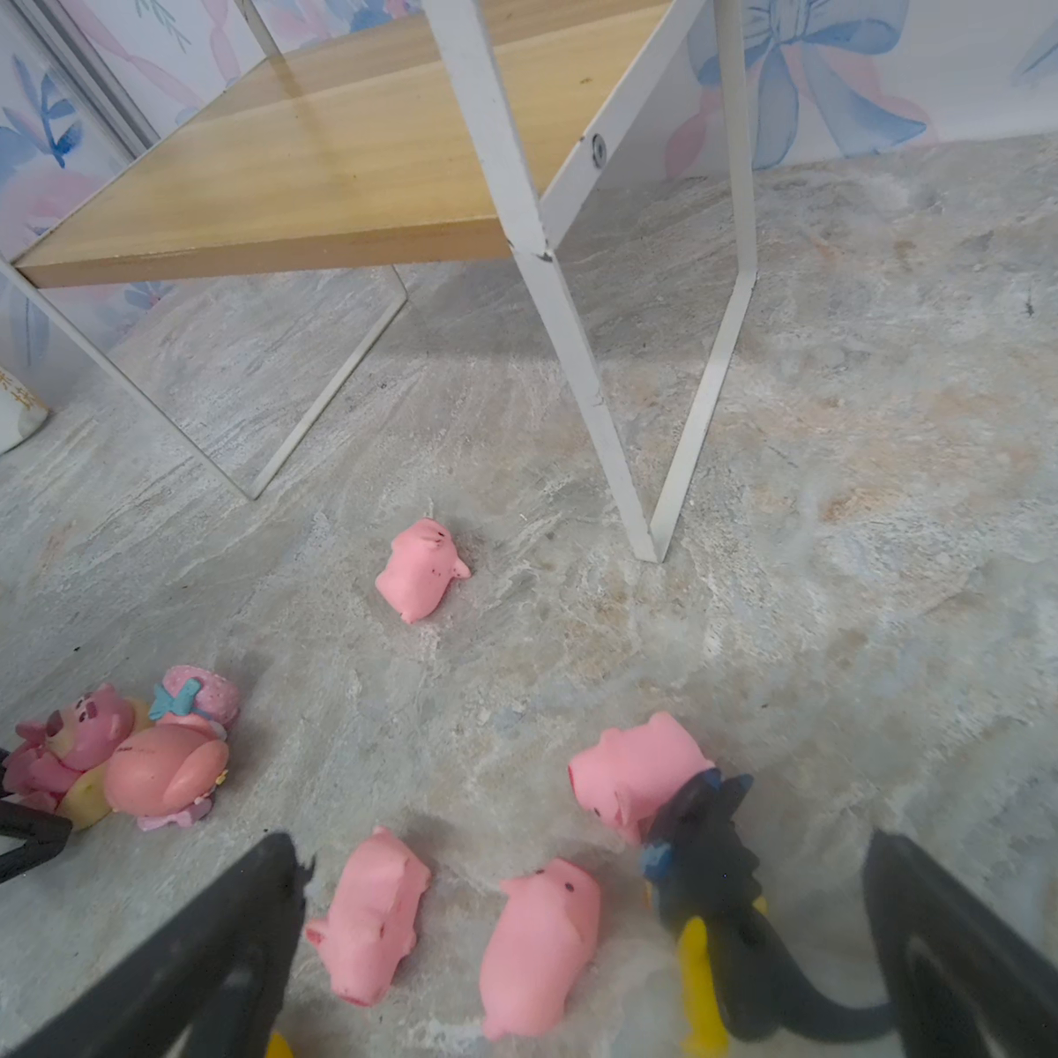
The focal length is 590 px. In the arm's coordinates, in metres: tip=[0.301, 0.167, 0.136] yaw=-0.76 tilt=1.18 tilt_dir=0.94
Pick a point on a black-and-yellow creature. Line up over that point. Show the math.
Black-and-yellow creature: at (707, 889)
Spot straight below the gripper: (687, 946)
Offset right in the picture ≈ 0.007 m
Offset up in the picture ≈ 0.012 m
Picture right, in the arm's axes = (cos(yaw), sin(yaw)) = (cos(-0.76), sin(-0.76)) = (0.725, -0.689)
Picture up, in the arm's axes = (-sin(yaw), cos(yaw)) = (0.689, 0.725)
Move = offset right × picture right + offset up × picture up = 0.007 × (0.725, -0.689) + 0.012 × (0.689, 0.725) = (0.013, 0.004) m
Target = tip + move = (0.301, 0.167) + (0.013, 0.004) = (0.314, 0.171) m
Length of the move = √(0.013² + 0.004²) = 0.014 m
Lined up before the move (within 0.02 m)? 0.014 < 0.02, so yes
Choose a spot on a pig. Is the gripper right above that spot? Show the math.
Pig: at (368, 915)
Spot straight below the gripper: (687, 946)
Offset right in the picture ≈ -0.109 m
Offset up in the picture ≈ 0.011 m
Picture right, in the arm's axes = (cos(yaw), sin(yaw)) = (cos(-0.76), sin(-0.76)) = (0.725, -0.689)
Picture up, in the arm's axes = (-sin(yaw), cos(yaw)) = (0.689, 0.725)
Move = offset right × picture right + offset up × picture up = -0.109 × (0.725, -0.689) + 0.011 × (0.689, 0.725) = (-0.071, 0.083) m
Target = tip + move = (0.301, 0.167) + (-0.071, 0.083) = (0.230, 0.250) m
Length of the move = √((-0.071)² + 0.083²) = 0.109 m
Lined up (within 0.02 m)? 0.109 ≥ 0.02, so no
